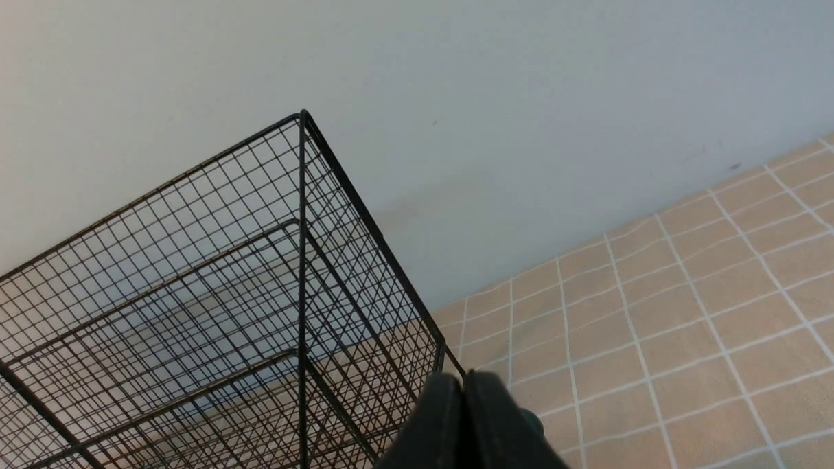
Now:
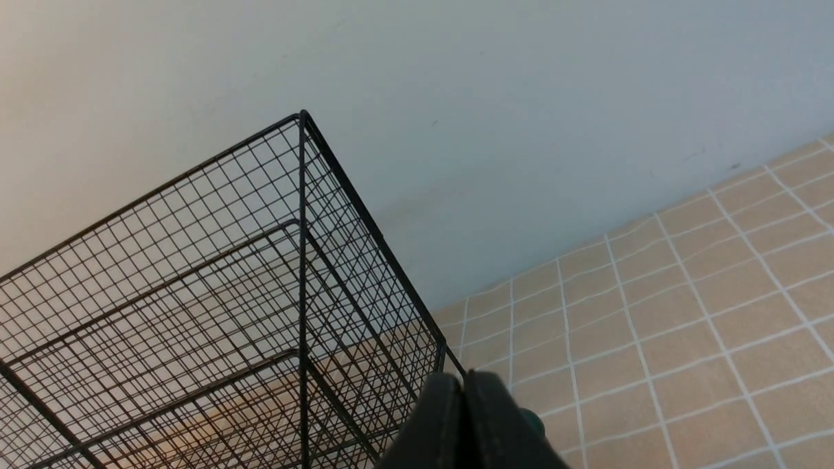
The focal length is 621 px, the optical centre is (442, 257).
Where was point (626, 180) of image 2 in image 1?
[626, 180]
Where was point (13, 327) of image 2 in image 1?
[12, 326]
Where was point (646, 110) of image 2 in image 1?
[646, 110]
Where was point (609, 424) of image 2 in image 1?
[608, 423]
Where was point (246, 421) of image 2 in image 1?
[245, 422]
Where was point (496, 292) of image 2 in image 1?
[496, 292]
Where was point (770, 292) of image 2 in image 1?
[769, 292]
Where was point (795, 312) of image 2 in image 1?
[795, 311]
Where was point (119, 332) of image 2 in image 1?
[119, 332]
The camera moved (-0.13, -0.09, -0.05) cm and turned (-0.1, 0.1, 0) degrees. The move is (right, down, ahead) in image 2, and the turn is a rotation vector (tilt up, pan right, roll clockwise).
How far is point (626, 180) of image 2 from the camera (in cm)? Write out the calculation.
Same point in image 1: (626, 180)
Lens distortion: small
Corrected for the turn = (626, 180) rotated by (0.1, -0.1, 0) degrees = (625, 179)
Disparity in x = 625 − 626 = -1 px, too small to triangulate
Depth by eye ≈ 56.3 cm
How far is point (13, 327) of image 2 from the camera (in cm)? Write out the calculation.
Same point in image 1: (12, 326)
Lens distortion: small
Corrected for the turn = (12, 326) rotated by (0.1, -0.1, 0) degrees = (10, 325)
Disparity in x = 10 − 13 = -3 px, too small to triangulate
Depth by eye ≈ 67.9 cm
